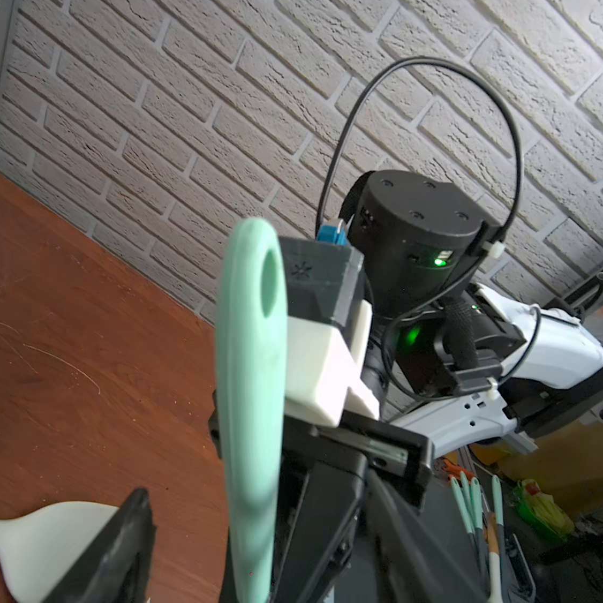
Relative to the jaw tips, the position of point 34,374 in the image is higher.
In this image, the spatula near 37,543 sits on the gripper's left.
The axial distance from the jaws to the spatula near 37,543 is 14.2 cm.
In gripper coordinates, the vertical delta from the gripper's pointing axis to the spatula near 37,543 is 26.6 cm down.
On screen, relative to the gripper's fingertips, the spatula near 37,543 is lower.
